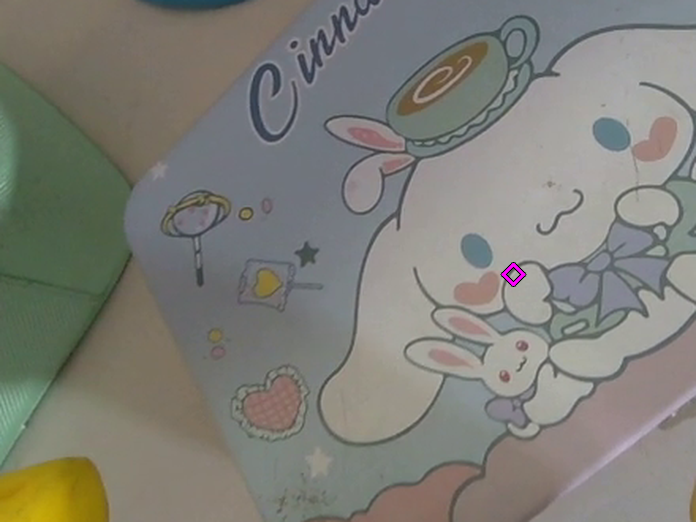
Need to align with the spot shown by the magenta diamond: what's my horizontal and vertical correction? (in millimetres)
23 mm right, 16 mm up.

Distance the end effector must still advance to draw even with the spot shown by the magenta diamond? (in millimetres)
~40 mm.

